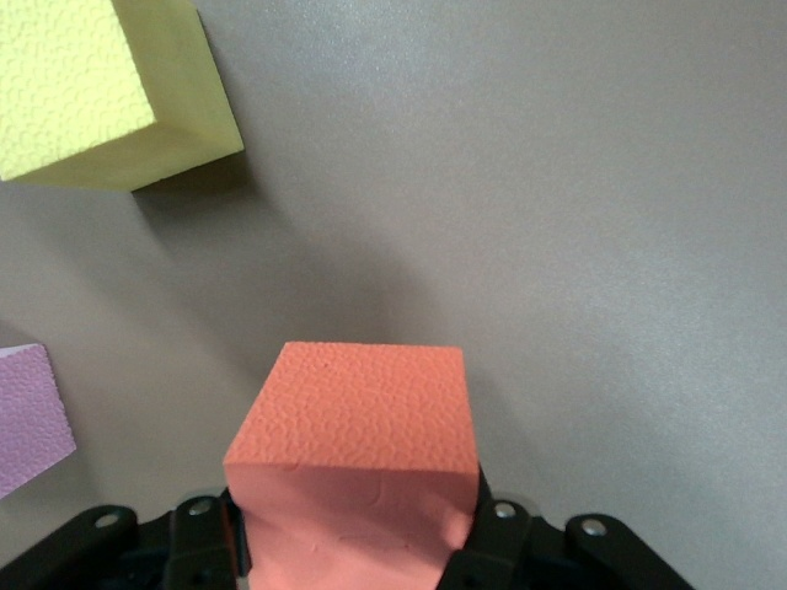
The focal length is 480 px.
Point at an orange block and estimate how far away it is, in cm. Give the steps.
Position in the image: (351, 461)
Edge pixels: (225, 466), (477, 466)
Size in the image = 477 - 225 = 252 px
True size ≈ 5.7 cm
Distance = focal length * true size / size in the image = 480 * 5.7 / 252 = 10.9 cm
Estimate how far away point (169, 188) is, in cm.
21.7
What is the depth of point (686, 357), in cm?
20.5
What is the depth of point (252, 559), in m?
0.122
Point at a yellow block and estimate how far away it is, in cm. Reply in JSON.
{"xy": [113, 101], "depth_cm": 14.4}
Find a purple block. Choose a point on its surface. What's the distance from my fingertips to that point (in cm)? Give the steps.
Where the fingertips would meet: pixel (367, 480), depth ≈ 16.4 cm
Purple block: pixel (37, 439), depth ≈ 22.7 cm
Ahead = object depth - fingertip depth = 22.7 - 16.4 = 6.3 cm
Right of the fingertips ≈ -16.3 cm
Down from the fingertips ≈ 0.5 cm
Total distance = sqrt(ahead^2 + right^2 + down^2) = sqrt(6.3^2 + (-16.3)^2 + 0.5^2) = 17.5 cm
